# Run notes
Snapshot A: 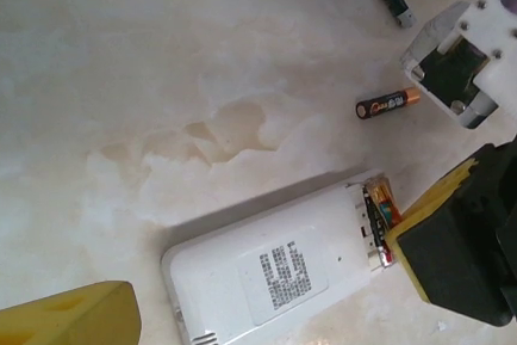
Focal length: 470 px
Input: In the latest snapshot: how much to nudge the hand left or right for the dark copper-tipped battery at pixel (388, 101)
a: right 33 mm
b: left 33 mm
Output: a
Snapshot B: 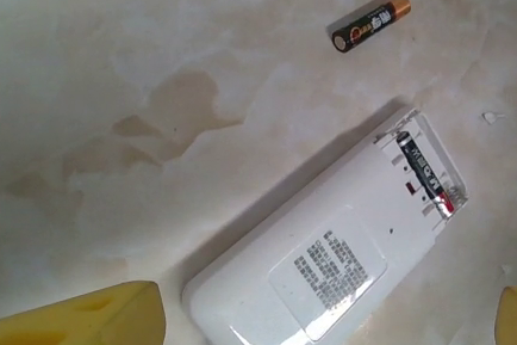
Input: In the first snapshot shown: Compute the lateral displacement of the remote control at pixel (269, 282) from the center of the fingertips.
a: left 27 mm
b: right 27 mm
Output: a
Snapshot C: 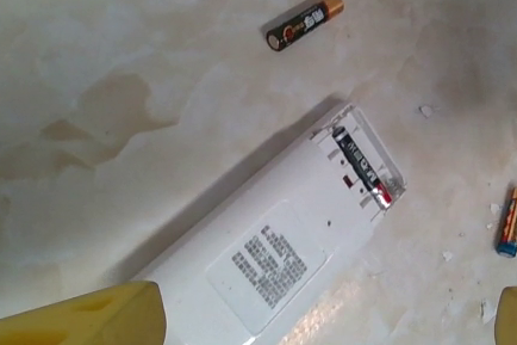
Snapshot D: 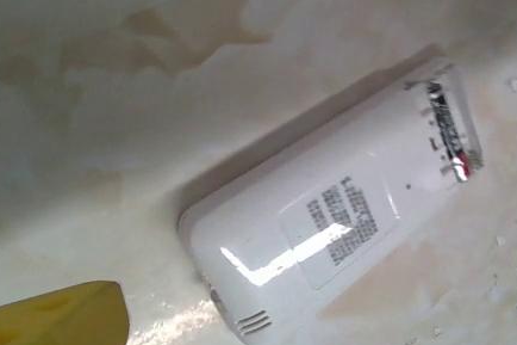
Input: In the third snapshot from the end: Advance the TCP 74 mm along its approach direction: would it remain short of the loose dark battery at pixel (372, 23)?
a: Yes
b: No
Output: a
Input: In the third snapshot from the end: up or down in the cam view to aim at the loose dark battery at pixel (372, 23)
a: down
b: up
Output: b
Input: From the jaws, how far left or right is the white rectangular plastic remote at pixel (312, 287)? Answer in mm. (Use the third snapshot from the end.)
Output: left 6 mm
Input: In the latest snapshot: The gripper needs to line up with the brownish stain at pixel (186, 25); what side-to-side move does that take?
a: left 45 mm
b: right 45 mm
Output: a
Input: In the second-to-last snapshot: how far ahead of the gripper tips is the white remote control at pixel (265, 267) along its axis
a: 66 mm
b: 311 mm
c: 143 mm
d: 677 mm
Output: a
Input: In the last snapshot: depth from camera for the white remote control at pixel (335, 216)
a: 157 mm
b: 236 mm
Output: a
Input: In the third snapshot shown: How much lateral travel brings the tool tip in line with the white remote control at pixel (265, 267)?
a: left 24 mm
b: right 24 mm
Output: a
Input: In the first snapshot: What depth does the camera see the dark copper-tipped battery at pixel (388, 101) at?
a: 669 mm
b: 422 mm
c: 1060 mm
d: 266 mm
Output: d
